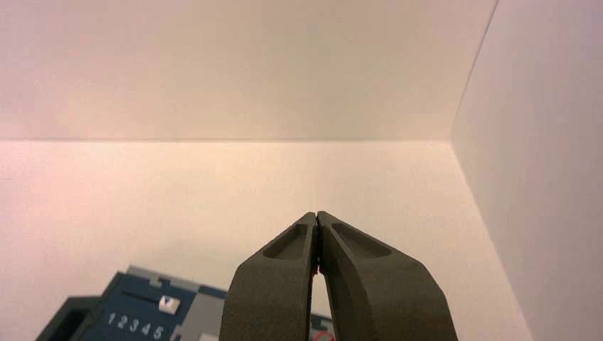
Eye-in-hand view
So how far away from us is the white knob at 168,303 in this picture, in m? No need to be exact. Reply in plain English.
In this image, the depth of the white knob at 168,303 is roughly 0.32 metres.
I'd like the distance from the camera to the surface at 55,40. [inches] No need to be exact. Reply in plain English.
Measured from the camera, the surface at 55,40 is 20 inches away.
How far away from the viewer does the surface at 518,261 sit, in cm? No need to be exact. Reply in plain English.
From the lens, the surface at 518,261 is about 40 centimetres away.
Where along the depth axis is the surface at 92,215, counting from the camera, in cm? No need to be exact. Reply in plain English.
Seen from the camera, the surface at 92,215 lies at a depth of 53 centimetres.
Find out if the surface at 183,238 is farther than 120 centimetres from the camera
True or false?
False
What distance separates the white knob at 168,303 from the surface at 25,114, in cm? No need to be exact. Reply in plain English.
The distance separating the white knob at 168,303 and the surface at 25,114 is roughly 61 centimetres.
